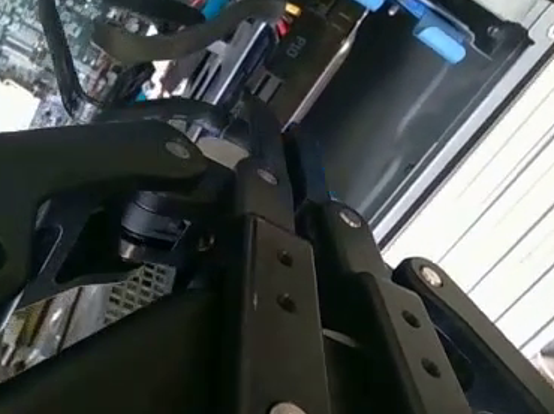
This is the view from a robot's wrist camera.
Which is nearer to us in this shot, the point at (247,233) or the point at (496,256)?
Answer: point at (247,233)
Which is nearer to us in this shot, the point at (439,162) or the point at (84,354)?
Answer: point at (84,354)
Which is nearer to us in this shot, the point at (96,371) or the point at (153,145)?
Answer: point at (96,371)
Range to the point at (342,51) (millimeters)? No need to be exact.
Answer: 190
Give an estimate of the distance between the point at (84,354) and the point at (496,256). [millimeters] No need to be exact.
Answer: 409
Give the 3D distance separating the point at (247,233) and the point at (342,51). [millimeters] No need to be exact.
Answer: 109
